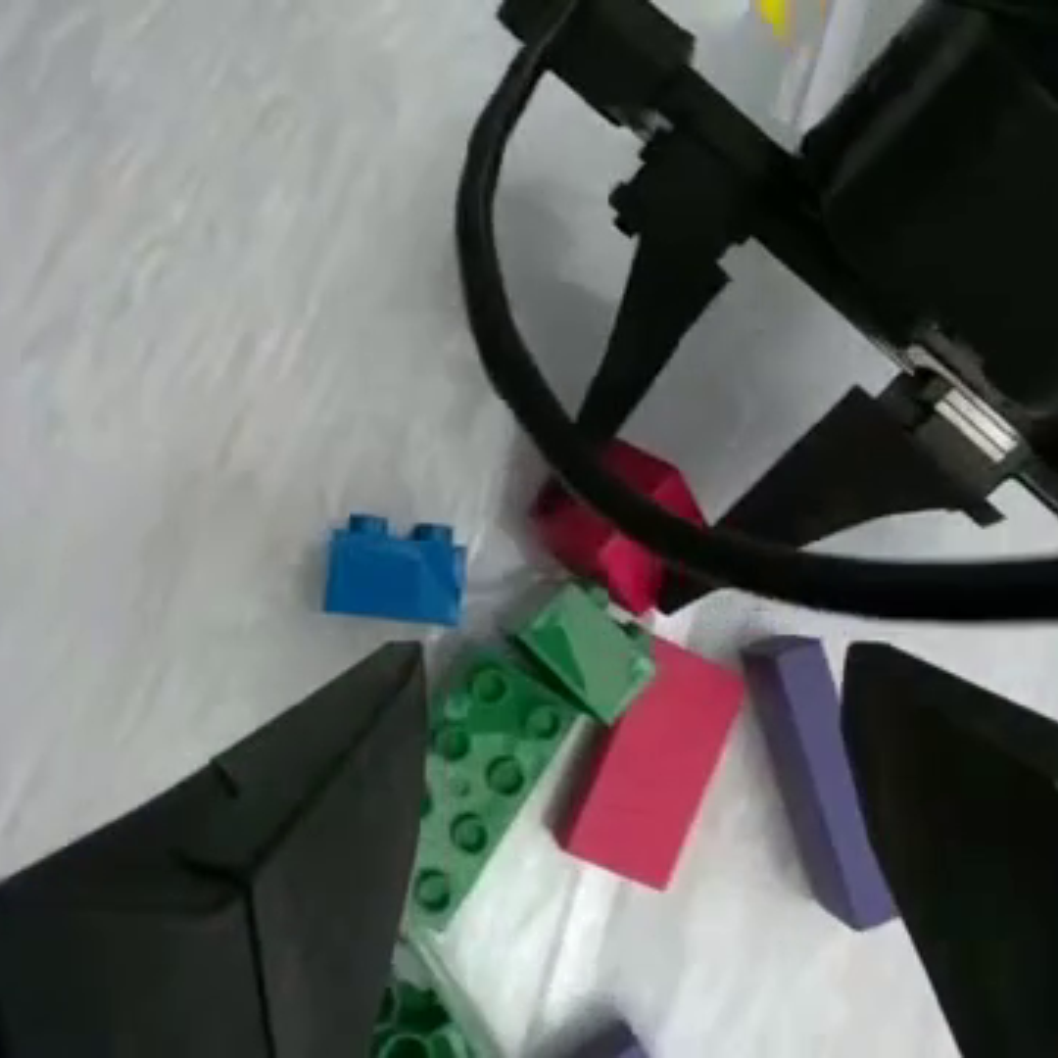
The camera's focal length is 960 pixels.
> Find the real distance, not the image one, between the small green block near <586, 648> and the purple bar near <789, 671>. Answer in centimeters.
6.1 centimeters
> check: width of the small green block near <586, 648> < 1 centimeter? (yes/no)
no
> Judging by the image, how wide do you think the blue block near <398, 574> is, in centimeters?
1.9 centimeters
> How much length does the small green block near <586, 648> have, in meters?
0.032 meters
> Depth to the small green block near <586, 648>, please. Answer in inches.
9.1 inches
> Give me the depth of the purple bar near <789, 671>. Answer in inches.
10.0 inches
